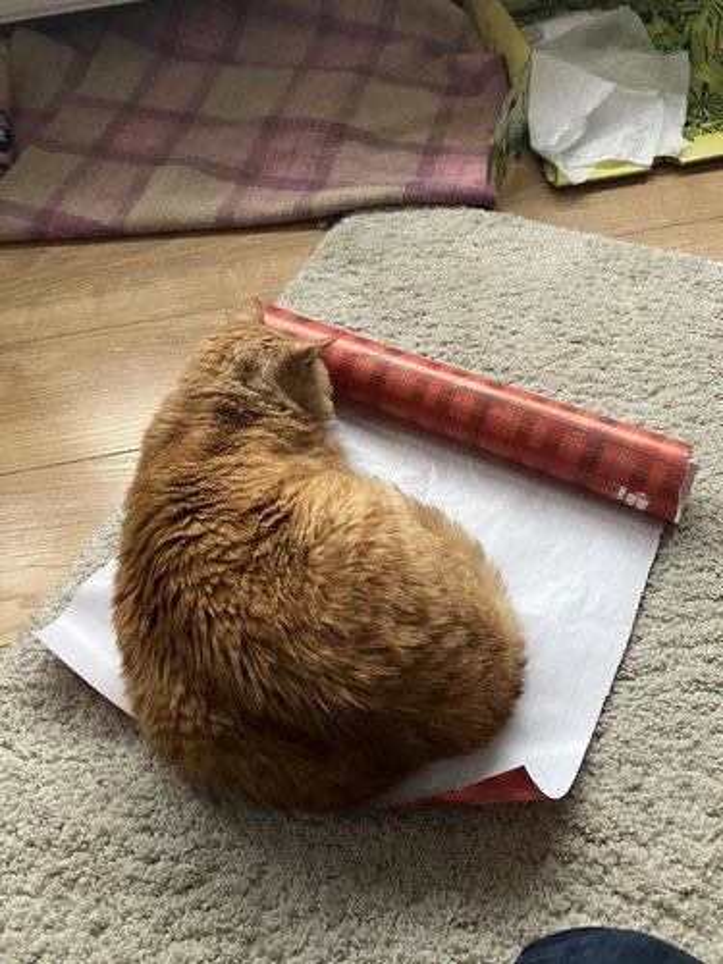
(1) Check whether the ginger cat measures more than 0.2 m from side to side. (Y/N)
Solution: Y
